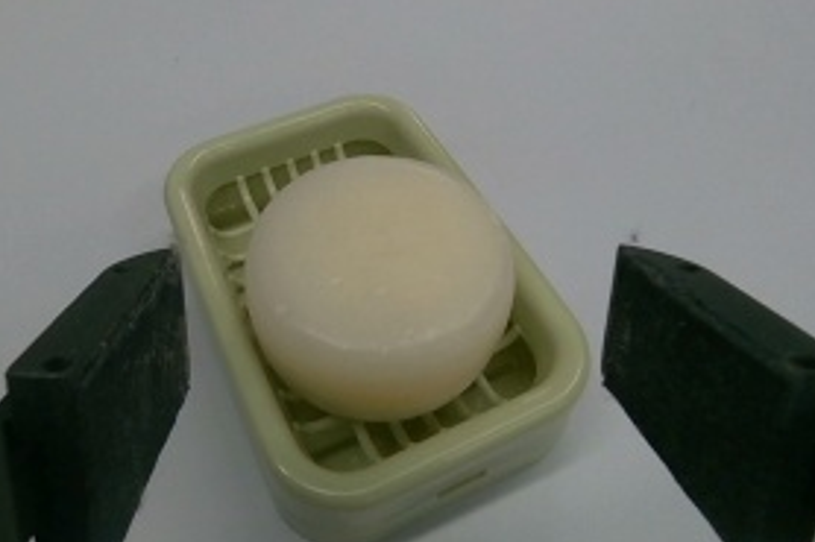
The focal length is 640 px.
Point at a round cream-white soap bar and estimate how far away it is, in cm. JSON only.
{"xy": [379, 247], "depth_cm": 15.0}
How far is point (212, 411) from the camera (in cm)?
18.2
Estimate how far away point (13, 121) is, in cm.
25.7
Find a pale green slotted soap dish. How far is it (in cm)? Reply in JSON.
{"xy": [359, 476], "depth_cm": 14.0}
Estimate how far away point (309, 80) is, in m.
0.266
